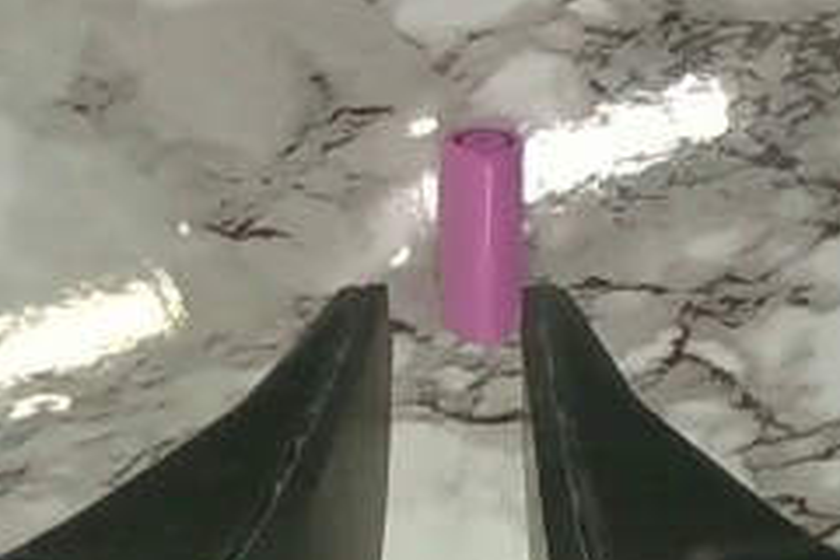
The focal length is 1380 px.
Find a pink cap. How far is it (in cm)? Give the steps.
Position in the image: (481, 159)
Edges: (481, 127), (481, 344)
Size in the image = 344 - 127 = 217 px
True size ≈ 3.4 cm
Depth = focal length · true size / size in the image = 1380 · 3.4 / 217 = 21.6 cm
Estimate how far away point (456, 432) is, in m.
0.223
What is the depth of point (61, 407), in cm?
21.2
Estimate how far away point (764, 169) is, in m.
0.214
